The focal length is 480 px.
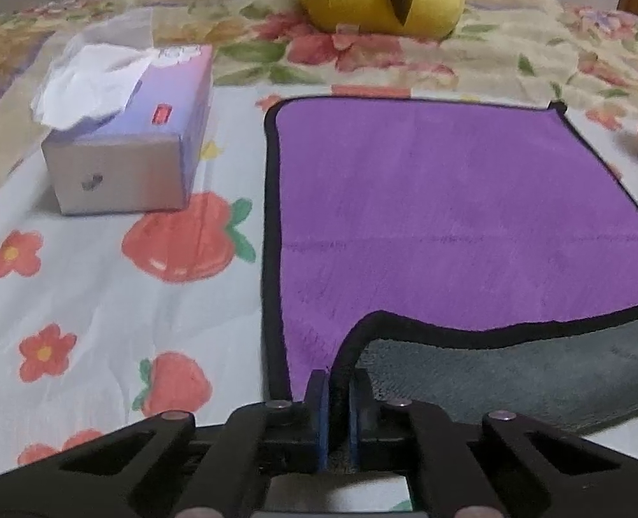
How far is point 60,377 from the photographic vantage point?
195 mm

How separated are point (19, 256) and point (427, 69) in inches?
18.81

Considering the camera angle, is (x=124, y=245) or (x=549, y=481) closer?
(x=549, y=481)

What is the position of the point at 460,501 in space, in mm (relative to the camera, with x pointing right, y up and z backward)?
(21, -36, -62)

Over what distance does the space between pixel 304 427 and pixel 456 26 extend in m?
0.735

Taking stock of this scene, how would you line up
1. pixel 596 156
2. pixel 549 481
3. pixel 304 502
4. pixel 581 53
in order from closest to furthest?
pixel 549 481 → pixel 304 502 → pixel 596 156 → pixel 581 53

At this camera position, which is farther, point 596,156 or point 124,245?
point 596,156

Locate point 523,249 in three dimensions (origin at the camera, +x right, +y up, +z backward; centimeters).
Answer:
(12.6, 0.7, -27.4)

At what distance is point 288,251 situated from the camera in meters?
0.260

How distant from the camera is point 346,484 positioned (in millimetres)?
172

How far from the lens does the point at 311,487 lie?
0.558 ft

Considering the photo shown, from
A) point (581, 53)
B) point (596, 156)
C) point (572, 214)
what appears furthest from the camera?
point (581, 53)

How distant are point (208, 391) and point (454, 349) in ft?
0.350

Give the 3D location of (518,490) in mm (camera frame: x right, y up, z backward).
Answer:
(34, -40, -70)

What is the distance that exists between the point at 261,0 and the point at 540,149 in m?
0.547

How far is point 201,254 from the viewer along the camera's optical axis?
260 millimetres

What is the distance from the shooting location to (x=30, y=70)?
478 millimetres

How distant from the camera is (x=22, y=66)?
484mm

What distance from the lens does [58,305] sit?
226mm

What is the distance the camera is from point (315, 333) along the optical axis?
22.2cm

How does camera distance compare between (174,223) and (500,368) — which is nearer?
(500,368)

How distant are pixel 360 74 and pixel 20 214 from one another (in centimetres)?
38.3

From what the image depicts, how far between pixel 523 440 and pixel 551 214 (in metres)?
0.262
